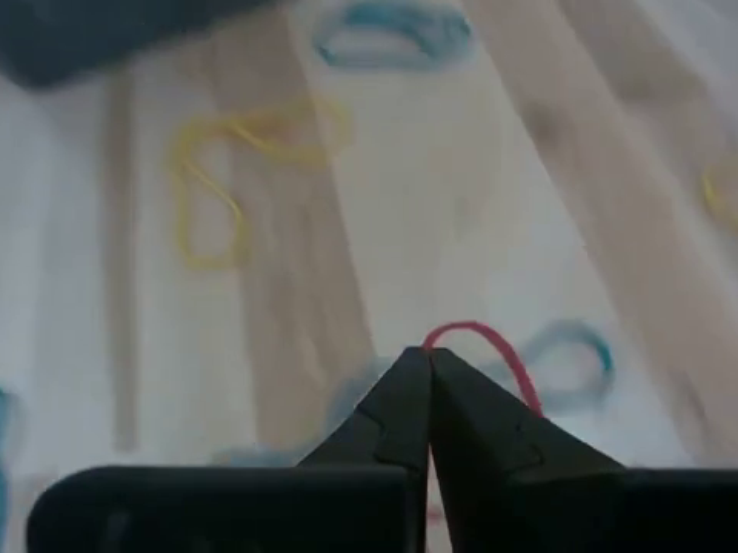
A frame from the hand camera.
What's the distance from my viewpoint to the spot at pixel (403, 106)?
Approx. 9.2 inches.
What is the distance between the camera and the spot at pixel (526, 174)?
Approx. 8.2 inches.
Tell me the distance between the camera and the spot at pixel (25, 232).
Approx. 9.1 inches.
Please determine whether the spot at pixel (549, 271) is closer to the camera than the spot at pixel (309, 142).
Yes.
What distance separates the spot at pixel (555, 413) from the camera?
Approx. 6.5 inches.
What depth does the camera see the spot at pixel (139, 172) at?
Approx. 9.3 inches.
